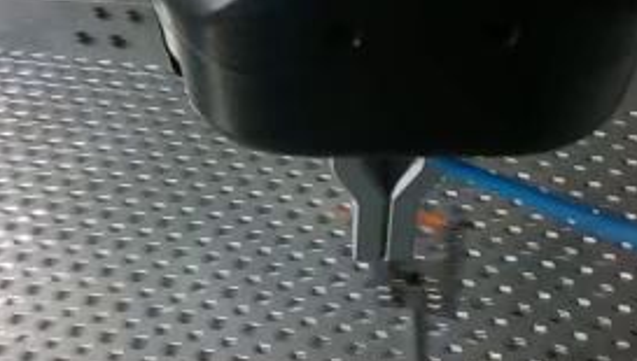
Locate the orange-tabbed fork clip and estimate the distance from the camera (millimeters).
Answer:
(430, 220), 416 millimeters

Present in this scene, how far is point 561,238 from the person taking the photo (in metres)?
0.397

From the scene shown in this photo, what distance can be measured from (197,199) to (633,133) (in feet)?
0.899

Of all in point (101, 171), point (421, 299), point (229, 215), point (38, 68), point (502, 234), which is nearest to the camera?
point (421, 299)

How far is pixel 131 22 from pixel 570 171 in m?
0.358

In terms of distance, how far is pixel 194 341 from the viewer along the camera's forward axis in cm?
39.2

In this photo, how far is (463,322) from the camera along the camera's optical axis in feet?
1.227

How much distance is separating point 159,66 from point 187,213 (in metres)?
0.143

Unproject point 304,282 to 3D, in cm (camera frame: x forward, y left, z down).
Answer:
(40.3, 0.8, 5.9)

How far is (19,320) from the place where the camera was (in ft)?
1.377

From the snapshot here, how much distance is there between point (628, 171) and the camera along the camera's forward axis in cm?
41.7

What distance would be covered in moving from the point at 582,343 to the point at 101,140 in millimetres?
337

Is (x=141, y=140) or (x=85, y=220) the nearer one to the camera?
(x=85, y=220)

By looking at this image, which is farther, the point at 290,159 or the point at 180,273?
the point at 290,159

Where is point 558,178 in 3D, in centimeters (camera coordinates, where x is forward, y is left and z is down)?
(42.2, -14.4, -0.1)

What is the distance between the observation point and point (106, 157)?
1.600ft

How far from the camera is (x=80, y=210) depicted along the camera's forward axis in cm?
46.5

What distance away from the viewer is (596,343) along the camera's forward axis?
14.00 inches
